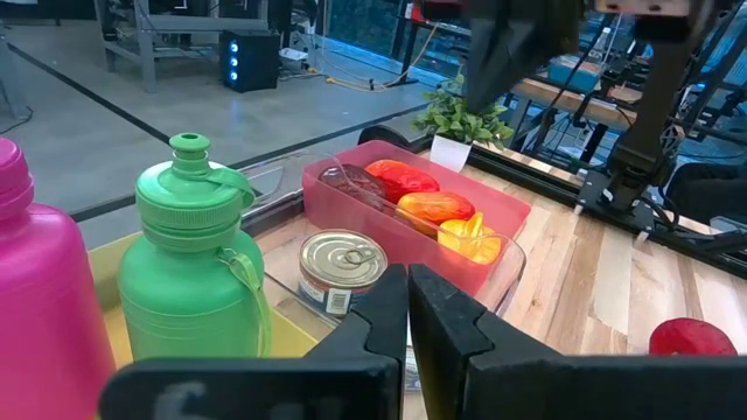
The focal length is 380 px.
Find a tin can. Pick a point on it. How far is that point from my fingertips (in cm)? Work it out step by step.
Where the fingertips would meet: at (410, 279), depth: about 11.0 cm
Tin can: at (343, 258), depth: about 37.3 cm
Forward = object depth - fingertip depth = 37.3 - 11.0 = 26.3 cm
Right of the fingertips: about -4.2 cm
Down from the fingertips: about 2.5 cm
Distance = sqrt(forward^2 + right^2 + down^2) = sqrt(26.3^2 + (-4.2)^2 + 2.5^2) = 26.8 cm
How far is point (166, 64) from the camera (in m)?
3.866
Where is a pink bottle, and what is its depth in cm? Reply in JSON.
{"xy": [55, 350], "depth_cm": 20.5}
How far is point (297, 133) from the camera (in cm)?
301.8
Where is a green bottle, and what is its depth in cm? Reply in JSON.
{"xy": [195, 308], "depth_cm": 18.3}
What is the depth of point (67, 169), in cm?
196.4
